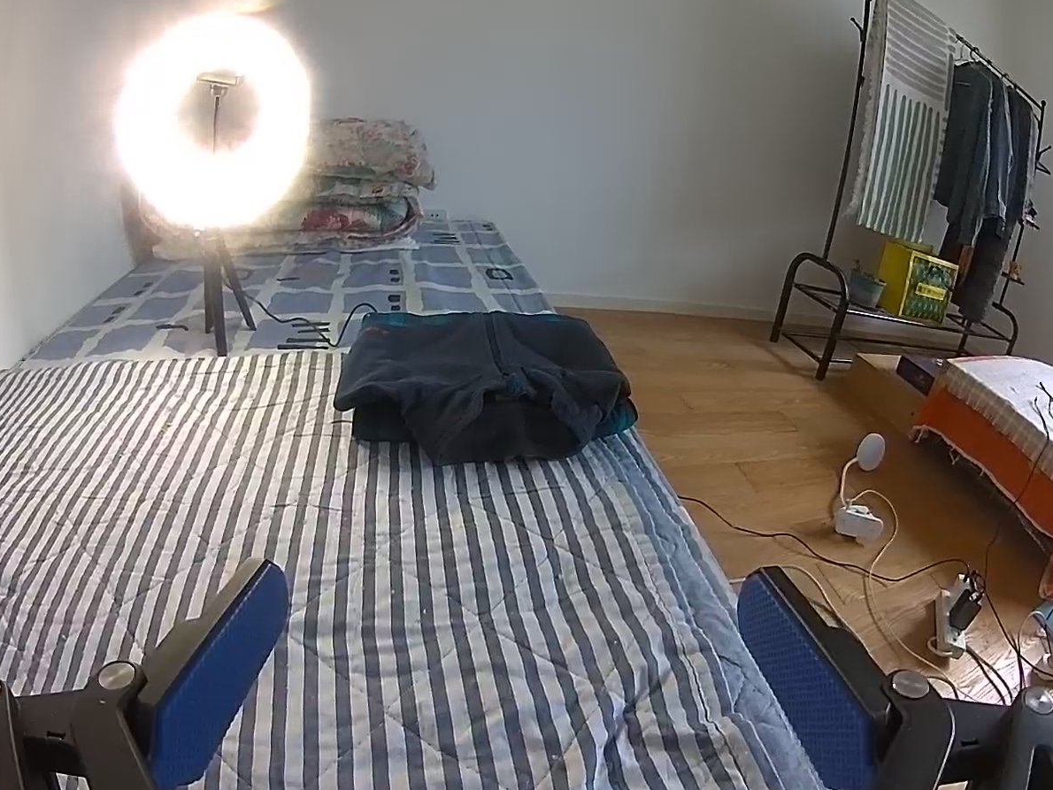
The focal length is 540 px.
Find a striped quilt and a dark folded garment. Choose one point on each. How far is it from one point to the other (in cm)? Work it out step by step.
Striped quilt: at (417, 631), depth ≈ 37.2 cm
Dark folded garment: at (488, 383), depth ≈ 56.6 cm
Offset in the image plane ≈ 19.4 cm
Depth offset = 56.6 − 37.2 = 19.4 cm
Distance = √(offset in the image plane² + depth offset²) = √(19.4² + 19.4²) = 27.4 cm
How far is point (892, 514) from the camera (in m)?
1.045
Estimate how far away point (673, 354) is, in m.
1.674
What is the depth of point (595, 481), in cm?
53.6
